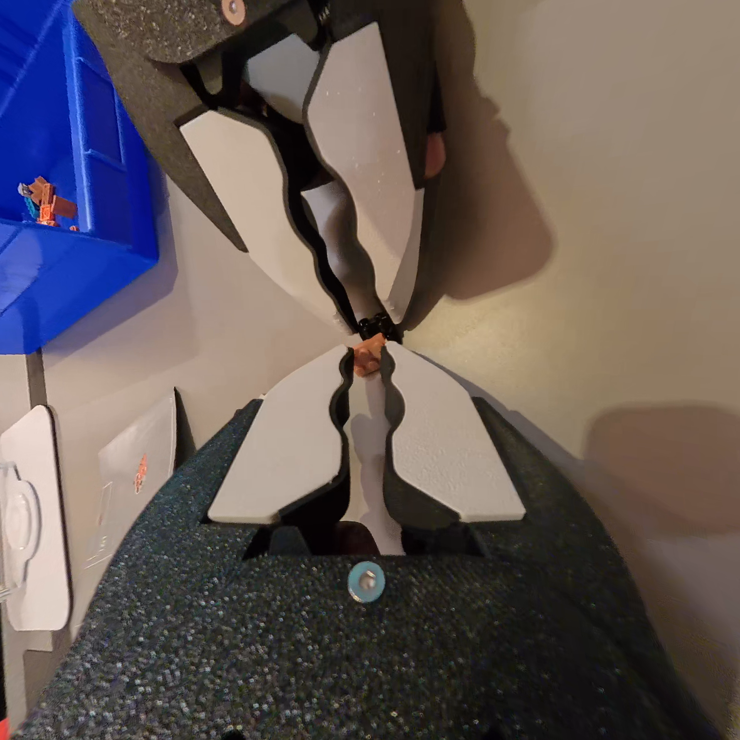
(1) How far is point <304, 264> located from point <532, 402>, in metres?
Solution: 0.106 m
(2) Please determine how far apart point <686, 468> and point <222, 218> are. In metres, please.
Solution: 0.183 m
(3) Point <19, 10> is how far from the camera, in metres?
Solution: 0.230 m
(4) Quick one: depth of point <222, 218>, in metres?
Solution: 0.113 m
(5) From the camera, how far is point <21, 548>, in metres?
Solution: 0.336 m
(6) What's the range from the camera to point <686, 468>, in metres?
Solution: 0.104 m
(7) I'm trying to figure out how much farther back point <304, 264> is than point <399, 75>. Any idea, in metres?
Solution: 0.034 m
(8) Is point <532, 402> nearer than 0.26 m to the camera or not?
Solution: yes
